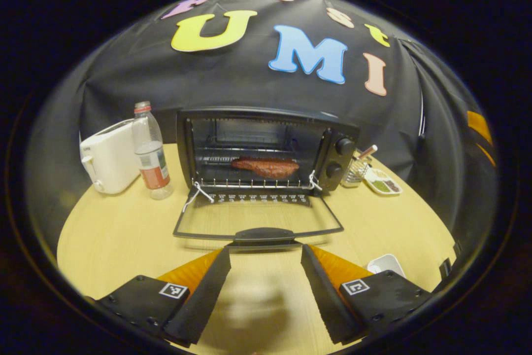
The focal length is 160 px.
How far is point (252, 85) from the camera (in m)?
0.491
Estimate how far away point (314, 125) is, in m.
0.258
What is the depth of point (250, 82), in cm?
48.2
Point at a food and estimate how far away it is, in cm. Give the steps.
Position in the image: (265, 166)
Endpoints: (238, 168), (298, 168)
Size in the image = 298 − 238 = 60 px
Actual size ≈ 12.7 cm
Depth = focal length × actual size ÷ size in the image = 160 × 12.7 ÷ 60 = 33.9 cm
